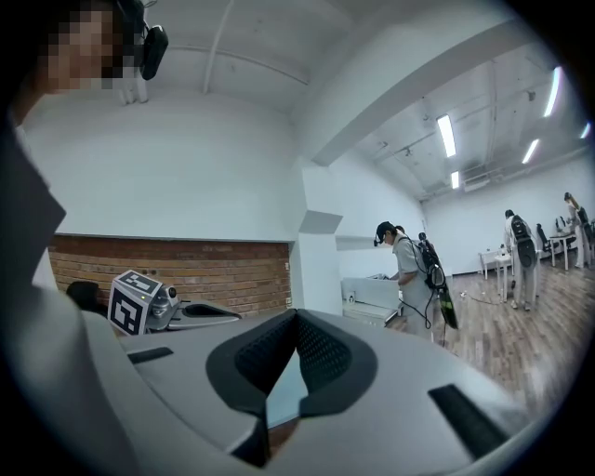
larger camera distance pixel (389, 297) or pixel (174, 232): Pixel (389, 297).
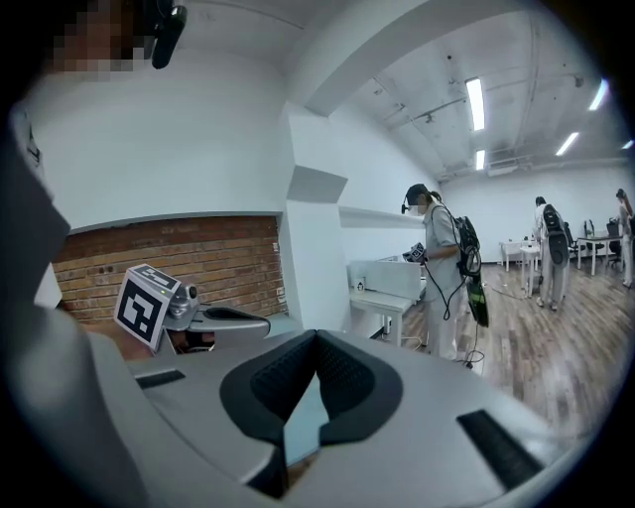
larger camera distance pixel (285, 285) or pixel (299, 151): Pixel (285, 285).
